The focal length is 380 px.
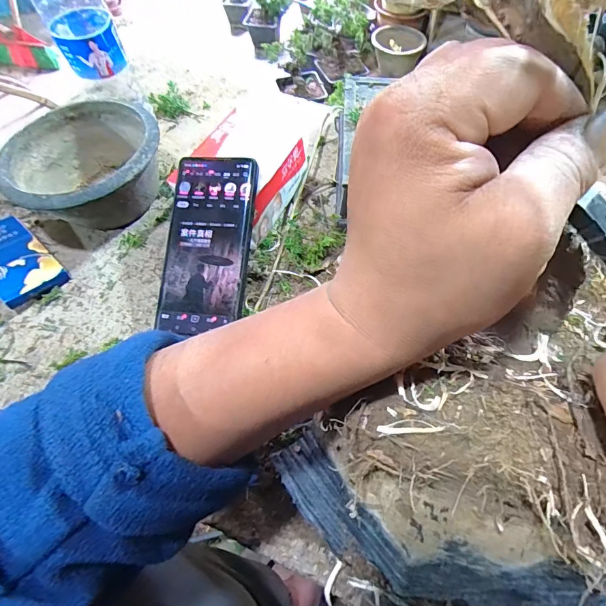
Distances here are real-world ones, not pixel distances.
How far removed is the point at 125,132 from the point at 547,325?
46.5 centimetres

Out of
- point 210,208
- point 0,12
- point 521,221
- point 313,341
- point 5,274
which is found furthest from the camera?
point 0,12

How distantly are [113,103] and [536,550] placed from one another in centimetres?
49.9

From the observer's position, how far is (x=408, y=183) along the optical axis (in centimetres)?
11.2

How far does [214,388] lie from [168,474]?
0.035m

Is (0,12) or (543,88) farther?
(0,12)

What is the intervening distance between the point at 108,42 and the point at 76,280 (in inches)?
9.74

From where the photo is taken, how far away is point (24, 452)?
0.541ft

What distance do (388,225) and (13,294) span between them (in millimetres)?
404

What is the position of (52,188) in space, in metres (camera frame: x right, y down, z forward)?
(-0.267, -0.126, 0.441)

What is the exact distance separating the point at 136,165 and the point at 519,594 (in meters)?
0.418

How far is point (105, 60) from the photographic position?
1.375ft

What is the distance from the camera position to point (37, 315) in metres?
0.397

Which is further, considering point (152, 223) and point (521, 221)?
point (152, 223)

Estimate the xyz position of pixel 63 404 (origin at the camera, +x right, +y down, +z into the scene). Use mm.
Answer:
(-95, 40, 168)

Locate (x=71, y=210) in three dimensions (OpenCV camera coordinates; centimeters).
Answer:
(-21.4, -8.9, 38.3)

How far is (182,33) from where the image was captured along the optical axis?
1674mm

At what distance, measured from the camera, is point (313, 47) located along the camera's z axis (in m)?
1.366

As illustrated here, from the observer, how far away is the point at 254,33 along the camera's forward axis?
1548 mm

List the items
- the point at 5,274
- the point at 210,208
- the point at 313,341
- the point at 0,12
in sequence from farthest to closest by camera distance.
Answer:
the point at 0,12 > the point at 5,274 > the point at 210,208 > the point at 313,341

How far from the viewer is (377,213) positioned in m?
0.122

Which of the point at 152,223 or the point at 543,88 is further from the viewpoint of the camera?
the point at 152,223

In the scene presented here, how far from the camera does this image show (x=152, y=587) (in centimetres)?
24.4
